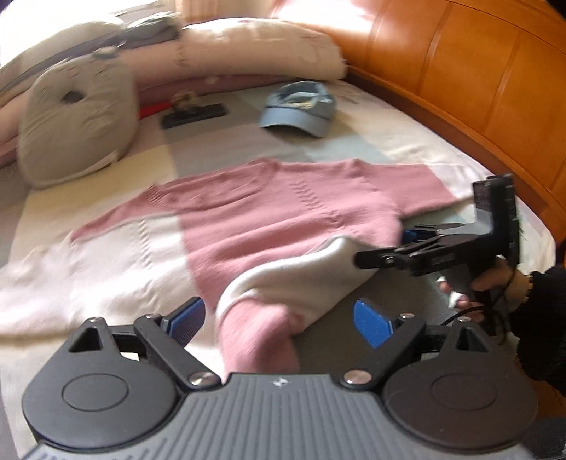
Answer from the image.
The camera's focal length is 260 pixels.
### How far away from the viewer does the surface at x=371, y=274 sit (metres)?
about 0.289 m

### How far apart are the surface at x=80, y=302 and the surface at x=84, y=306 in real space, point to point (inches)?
about 0.4 in

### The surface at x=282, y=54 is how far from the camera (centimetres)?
about 66.7 cm

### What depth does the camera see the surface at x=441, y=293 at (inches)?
about 11.5 in

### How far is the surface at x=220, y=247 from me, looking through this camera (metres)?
about 0.269 m

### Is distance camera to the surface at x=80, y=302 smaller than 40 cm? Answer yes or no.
yes

